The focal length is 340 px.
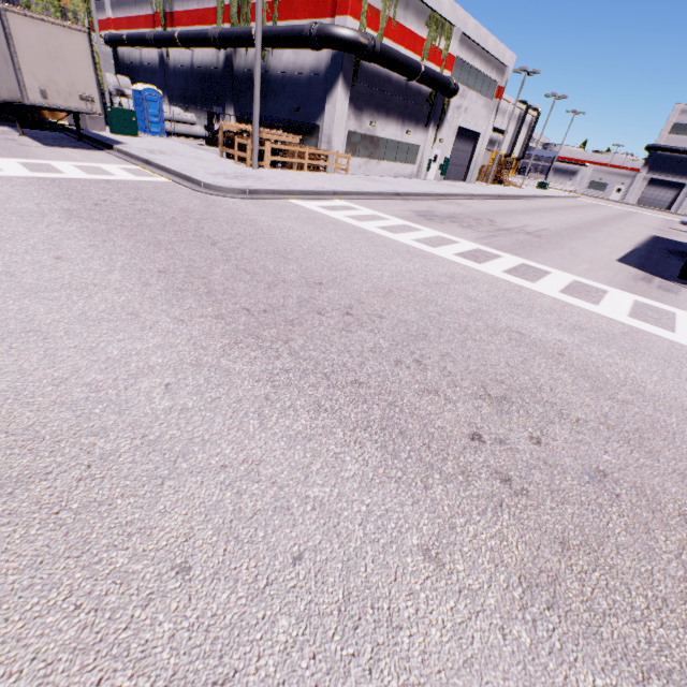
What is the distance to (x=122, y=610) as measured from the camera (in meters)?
1.82

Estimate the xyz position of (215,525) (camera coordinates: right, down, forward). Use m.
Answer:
(-0.85, 1.20, 2.27)

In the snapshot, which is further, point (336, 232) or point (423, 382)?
point (336, 232)

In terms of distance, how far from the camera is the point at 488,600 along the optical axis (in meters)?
2.14

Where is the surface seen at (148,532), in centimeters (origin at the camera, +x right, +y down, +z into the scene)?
(-123, 119, 216)

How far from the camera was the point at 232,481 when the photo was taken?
8.40ft

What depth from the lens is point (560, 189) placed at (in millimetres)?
66500

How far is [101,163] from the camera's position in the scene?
1284 cm

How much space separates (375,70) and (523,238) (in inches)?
625

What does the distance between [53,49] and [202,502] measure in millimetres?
18666

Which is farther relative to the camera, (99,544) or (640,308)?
(640,308)

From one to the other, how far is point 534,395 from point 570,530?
5.98 ft

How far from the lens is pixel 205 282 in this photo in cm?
543

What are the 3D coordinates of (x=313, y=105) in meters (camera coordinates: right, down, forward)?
(-1.86, -14.95, 21.59)

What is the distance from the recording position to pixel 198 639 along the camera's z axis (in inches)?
69.6

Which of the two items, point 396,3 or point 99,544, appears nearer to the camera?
point 99,544

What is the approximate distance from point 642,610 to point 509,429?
1589 mm

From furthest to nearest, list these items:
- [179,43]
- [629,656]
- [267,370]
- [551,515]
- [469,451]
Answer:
[179,43]
[267,370]
[469,451]
[551,515]
[629,656]

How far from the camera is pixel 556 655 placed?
1.96m

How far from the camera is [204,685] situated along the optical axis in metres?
1.63

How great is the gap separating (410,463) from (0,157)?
15.7 meters

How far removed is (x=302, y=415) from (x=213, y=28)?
31565 mm

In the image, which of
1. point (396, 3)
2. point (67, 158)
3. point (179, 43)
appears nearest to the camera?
point (67, 158)
